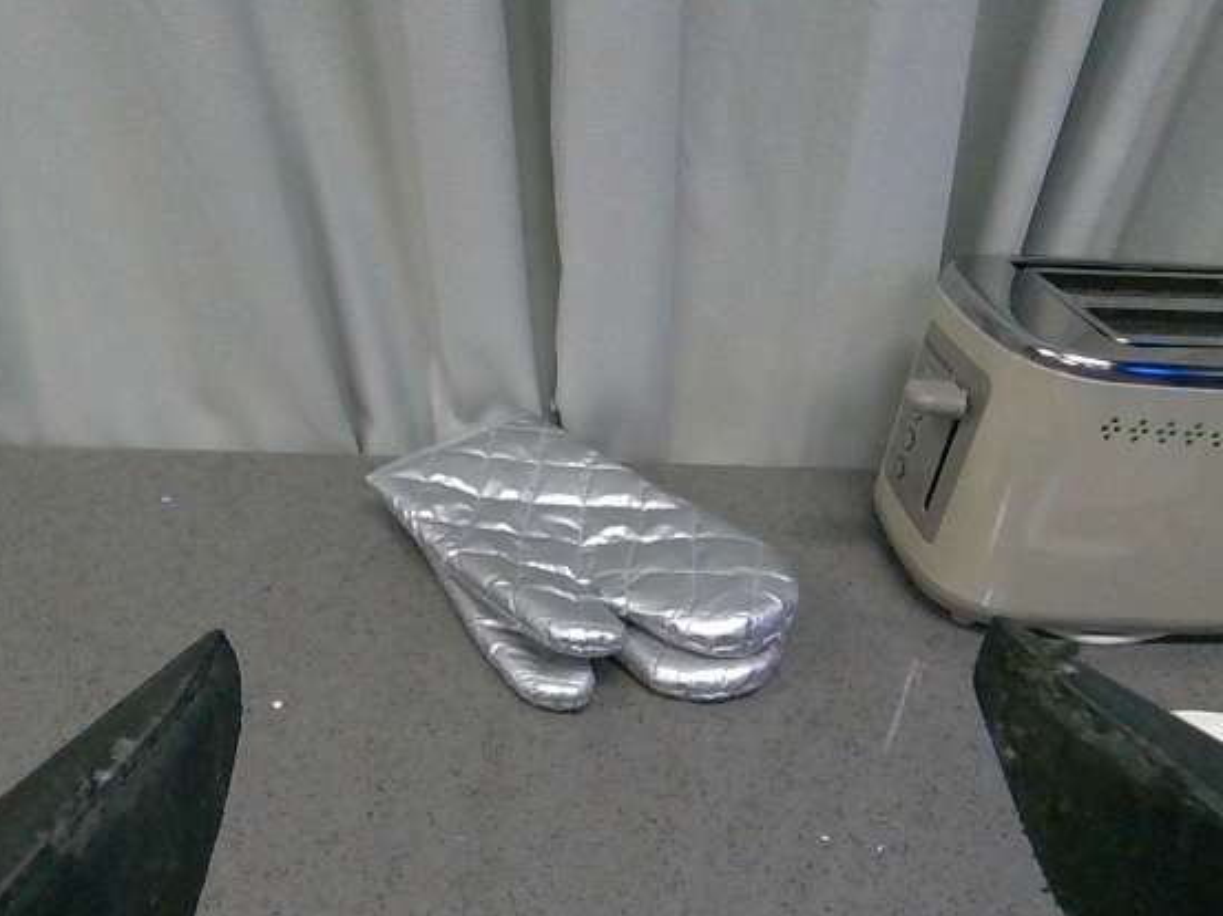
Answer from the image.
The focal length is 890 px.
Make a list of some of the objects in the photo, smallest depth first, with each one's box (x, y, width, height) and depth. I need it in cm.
white object: [874, 257, 349, 382], 45.4 cm
silver oven mitt: [369, 416, 427, 268], 54.5 cm

